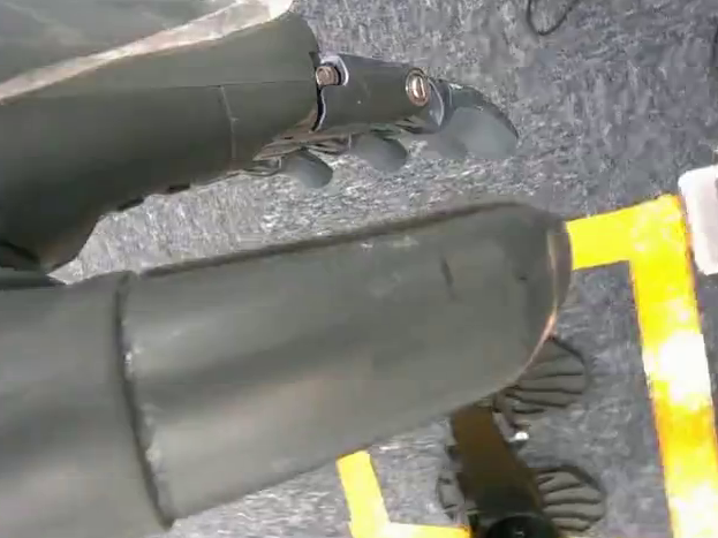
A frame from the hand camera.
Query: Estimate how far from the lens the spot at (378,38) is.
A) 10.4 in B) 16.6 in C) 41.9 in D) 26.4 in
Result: D
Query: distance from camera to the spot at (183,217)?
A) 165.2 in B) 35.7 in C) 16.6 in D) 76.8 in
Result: B
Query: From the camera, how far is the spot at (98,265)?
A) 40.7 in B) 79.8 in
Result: A
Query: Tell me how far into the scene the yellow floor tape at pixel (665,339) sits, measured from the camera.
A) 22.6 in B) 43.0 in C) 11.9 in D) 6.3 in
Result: A
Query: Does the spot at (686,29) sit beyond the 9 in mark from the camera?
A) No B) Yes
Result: B
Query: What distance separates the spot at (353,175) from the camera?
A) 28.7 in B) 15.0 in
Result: A
